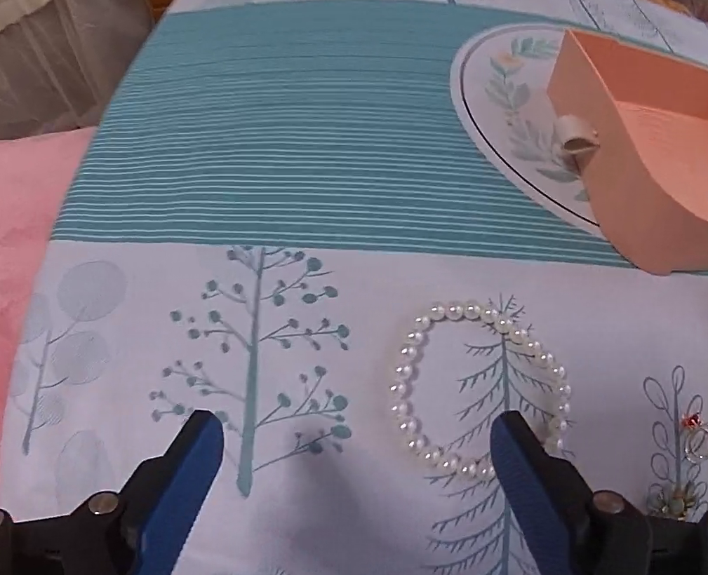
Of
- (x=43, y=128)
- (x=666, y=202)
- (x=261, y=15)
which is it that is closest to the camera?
(x=666, y=202)

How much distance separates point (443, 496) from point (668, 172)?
0.221 meters

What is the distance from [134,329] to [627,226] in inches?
9.06

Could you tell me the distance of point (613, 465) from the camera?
5.55 inches

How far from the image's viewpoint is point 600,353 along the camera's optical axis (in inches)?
6.36

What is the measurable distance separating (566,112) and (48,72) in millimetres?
1229

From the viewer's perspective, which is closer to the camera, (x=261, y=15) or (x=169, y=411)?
(x=169, y=411)

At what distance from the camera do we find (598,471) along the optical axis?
0.141m

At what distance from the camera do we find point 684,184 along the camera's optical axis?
7.78 inches

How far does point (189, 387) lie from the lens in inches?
6.49

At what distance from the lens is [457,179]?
0.202 m

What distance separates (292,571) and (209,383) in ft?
0.268

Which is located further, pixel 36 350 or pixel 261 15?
pixel 261 15

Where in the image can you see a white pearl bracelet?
(475, 388)

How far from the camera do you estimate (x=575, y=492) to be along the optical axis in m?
0.073

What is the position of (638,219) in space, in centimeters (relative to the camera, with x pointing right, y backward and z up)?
(12.6, -16.0, 3.1)

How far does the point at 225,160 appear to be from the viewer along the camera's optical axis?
213 millimetres

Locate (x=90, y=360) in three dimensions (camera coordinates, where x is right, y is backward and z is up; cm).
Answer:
(-12.2, -17.1, -3.3)
